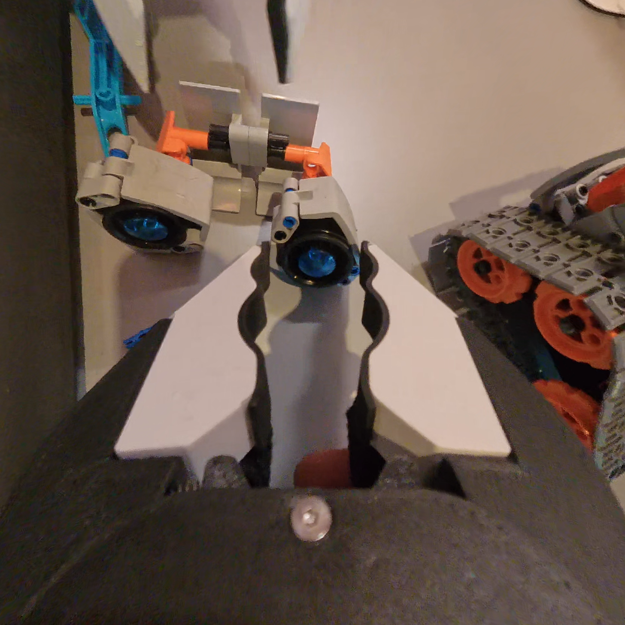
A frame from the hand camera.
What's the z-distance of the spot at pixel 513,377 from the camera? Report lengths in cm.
7.8 centimeters

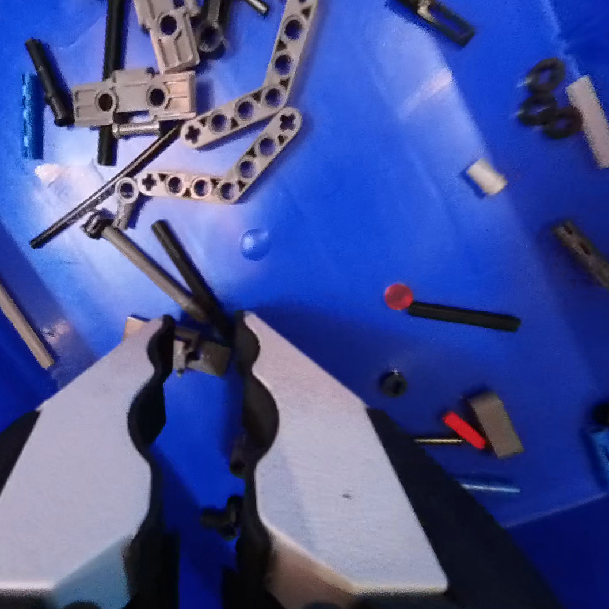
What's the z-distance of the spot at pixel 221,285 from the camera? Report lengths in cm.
15.4 centimeters

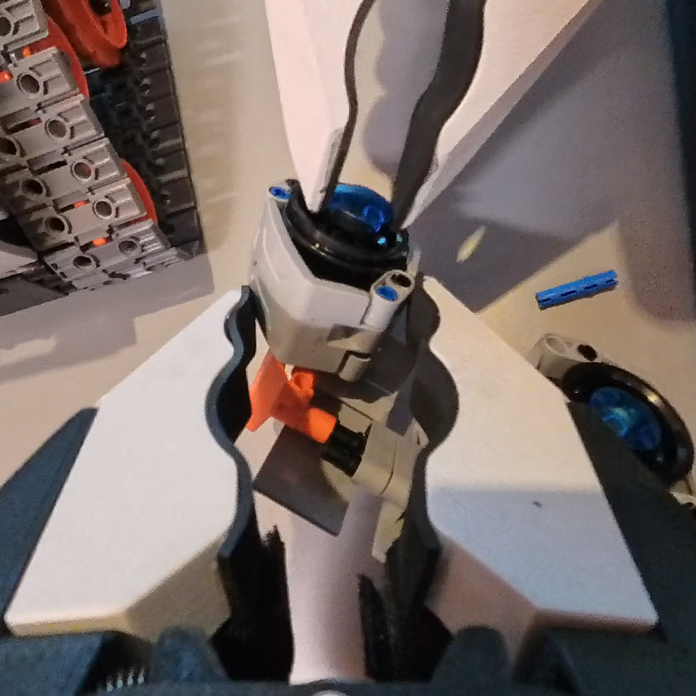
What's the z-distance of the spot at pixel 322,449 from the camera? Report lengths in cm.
13.6 centimeters

